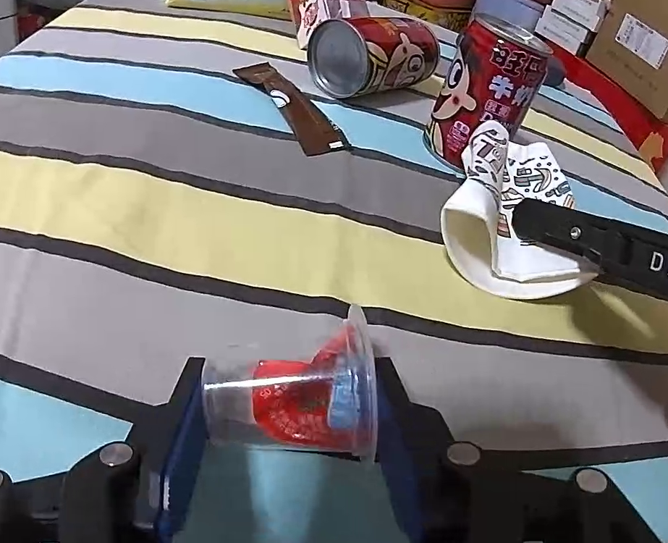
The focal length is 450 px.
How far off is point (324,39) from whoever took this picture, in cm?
24.4 cm

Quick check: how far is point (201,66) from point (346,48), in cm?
8.9 cm

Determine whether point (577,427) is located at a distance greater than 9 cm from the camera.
yes

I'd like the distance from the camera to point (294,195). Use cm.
18.7 cm

